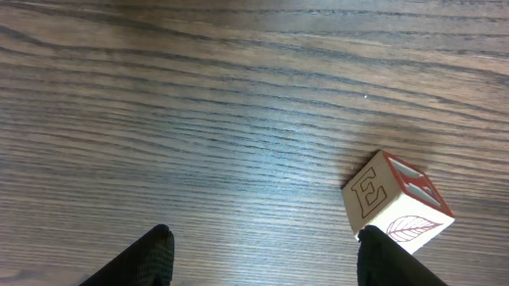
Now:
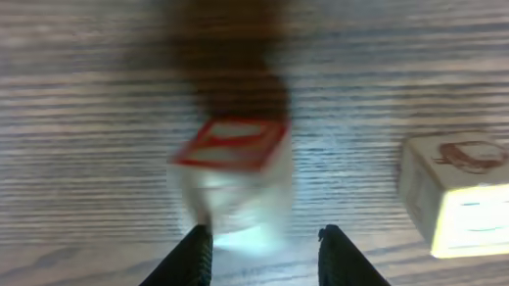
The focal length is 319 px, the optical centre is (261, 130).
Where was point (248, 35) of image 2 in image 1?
[505, 202]
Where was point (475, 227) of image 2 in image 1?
out of view
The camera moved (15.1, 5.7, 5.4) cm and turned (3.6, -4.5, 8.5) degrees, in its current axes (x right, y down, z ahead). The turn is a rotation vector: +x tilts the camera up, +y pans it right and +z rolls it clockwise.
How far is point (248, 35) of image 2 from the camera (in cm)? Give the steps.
Match in image 1: (505, 202)
Lens distortion: small
With the camera's turn undone = (505, 202) rotated by (-3.6, 4.5, -8.5) degrees = (561, 187)
Parallax in x = 561 − 248 = 313 px
Pixels from centre = 561 − 261 = 300 px
Depth = (focal length × move right − pixels from centre × move ahead) ÷ parallax = (319 × 15.1 − 300 × 5.4) ÷ 313 = (4816.9 − 1620) ÷ 313 = 3196.9 ÷ 313 = 10.2 cm
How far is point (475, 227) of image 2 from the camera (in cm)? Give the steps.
Match in image 1: out of view, so can't triangulate
Estimated depth ≈ 9.9 cm
